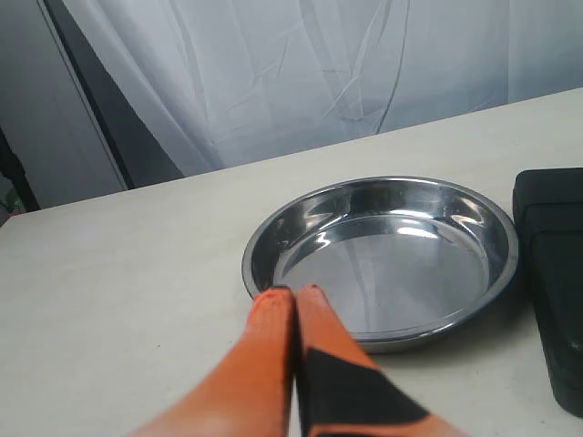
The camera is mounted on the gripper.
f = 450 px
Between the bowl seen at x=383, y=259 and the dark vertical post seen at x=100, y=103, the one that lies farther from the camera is the dark vertical post.
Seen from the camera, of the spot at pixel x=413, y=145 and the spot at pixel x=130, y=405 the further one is the spot at pixel x=413, y=145.
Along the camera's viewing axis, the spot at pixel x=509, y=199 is 45.0 cm out.
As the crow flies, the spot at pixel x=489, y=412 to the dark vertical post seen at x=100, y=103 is 79.5 cm.
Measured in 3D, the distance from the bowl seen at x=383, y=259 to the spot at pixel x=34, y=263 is 42.2 cm.
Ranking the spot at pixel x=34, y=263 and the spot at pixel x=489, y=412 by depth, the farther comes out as the spot at pixel x=34, y=263.
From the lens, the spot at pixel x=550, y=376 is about 28.2 cm away.
